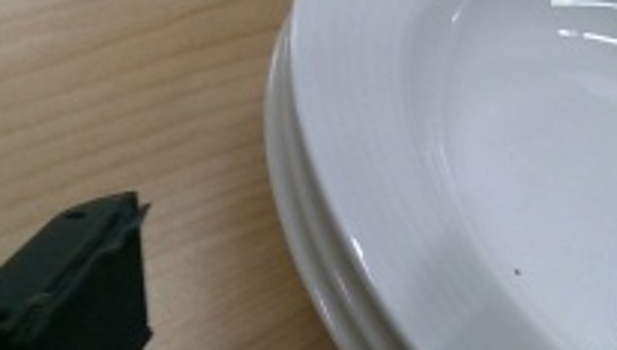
<question>How far away does pixel (x=396, y=189) sit from the point where this was shot?
1: 126 millimetres
2: 209 millimetres</question>
<answer>1</answer>
<question>How far away does pixel (x=456, y=25) sit from the point where this was shot?
1: 335 millimetres
2: 183 millimetres
3: 100 millimetres
4: 615 millimetres</question>
<answer>2</answer>
<question>How far away does the stacked rims located at (x=354, y=285) sit from the point where this was shot?
1: 78 millimetres
2: 114 millimetres</question>
<answer>2</answer>
<question>How far away does pixel (x=31, y=64) sit from the point where this was shot?
1: 323 millimetres
2: 54 millimetres
3: 98 millimetres
4: 178 millimetres</question>
<answer>4</answer>
